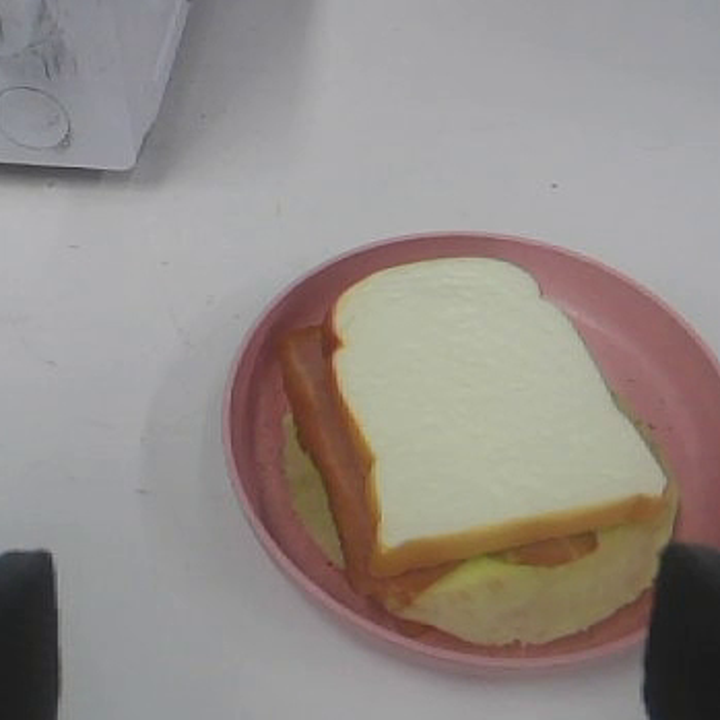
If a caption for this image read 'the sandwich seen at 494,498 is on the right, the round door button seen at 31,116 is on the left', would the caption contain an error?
no
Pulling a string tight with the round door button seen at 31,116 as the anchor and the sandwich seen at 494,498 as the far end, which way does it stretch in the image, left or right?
right
